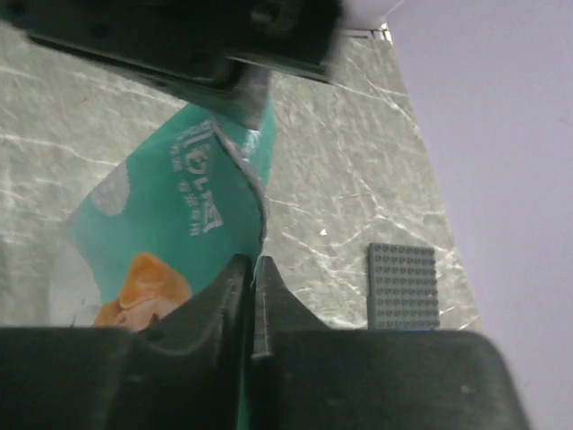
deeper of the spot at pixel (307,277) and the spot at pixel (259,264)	spot at pixel (307,277)
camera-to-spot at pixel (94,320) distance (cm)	23.1
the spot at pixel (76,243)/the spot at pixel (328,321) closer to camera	spot at pixel (76,243)
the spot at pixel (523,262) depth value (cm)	62.9
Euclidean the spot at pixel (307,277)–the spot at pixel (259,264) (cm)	43.2
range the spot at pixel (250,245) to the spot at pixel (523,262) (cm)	61.6
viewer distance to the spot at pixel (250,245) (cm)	15.5
